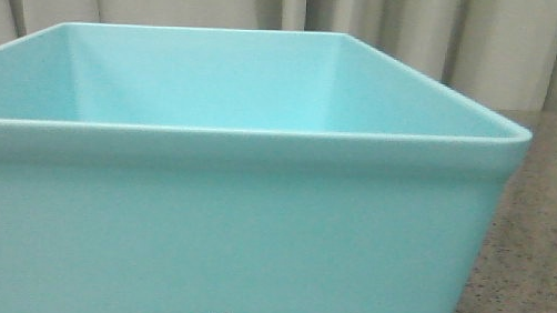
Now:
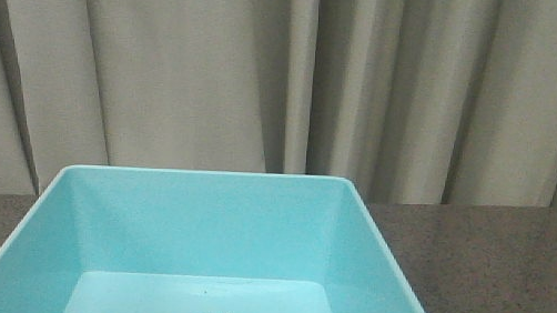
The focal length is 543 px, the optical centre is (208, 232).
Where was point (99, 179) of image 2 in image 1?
[97, 38]
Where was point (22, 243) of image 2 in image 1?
[22, 57]
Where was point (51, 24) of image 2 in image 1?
out of view
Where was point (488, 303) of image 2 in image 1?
hidden
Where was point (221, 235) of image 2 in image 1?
[219, 99]
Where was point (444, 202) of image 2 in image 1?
hidden
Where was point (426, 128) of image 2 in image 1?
[421, 27]
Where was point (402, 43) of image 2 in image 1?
out of view
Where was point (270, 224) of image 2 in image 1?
[268, 85]
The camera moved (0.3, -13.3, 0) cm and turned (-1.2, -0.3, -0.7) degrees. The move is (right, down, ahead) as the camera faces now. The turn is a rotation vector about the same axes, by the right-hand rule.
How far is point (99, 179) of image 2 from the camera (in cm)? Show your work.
Match in image 1: (97, 38)
Lens distortion: small
Without the rotation = (97, 38) rotated by (1.2, 0.3, 0.7) degrees = (102, 24)
Shift in y = 24 - 179 = -155 px
Pixels from centre = 24 - 232 = -208 px
Depth = (focal length * move down - pixels from centre * move ahead) / shift = (543 * (-13.3) - (-208) * 0) / (-155) = (-7221.9 - 0) / (-155) = -7221.9 / (-155) = 46.6 cm
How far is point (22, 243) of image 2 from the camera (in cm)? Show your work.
Match in image 1: (22, 57)
Lens distortion: small
Without the rotation = (22, 57) rotated by (1.2, 0.3, 0.7) degrees = (26, 42)
Shift in y = 42 - 243 = -201 px
Pixels from centre = 42 - 232 = -190 px
Depth = (focal length * move down - pixels from centre * move ahead) / shift = (543 * (-13.3) - (-190) * 0) / (-201) = (-7221.9 - 0) / (-201) = -7221.9 / (-201) = 35.9 cm
